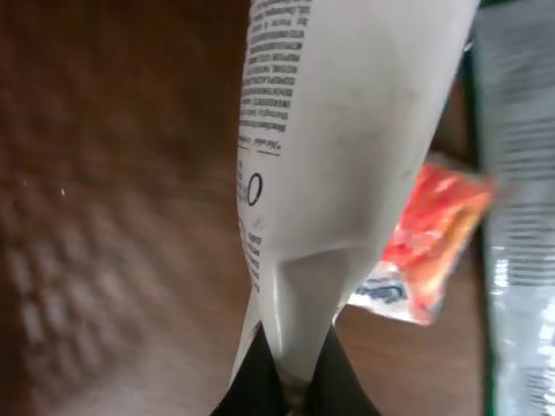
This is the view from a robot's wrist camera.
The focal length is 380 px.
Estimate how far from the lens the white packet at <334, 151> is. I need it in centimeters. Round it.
7 centimeters

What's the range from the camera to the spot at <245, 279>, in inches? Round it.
8 inches

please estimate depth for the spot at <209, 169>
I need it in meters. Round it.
0.20 meters

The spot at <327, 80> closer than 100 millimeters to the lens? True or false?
true

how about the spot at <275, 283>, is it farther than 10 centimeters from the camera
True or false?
false

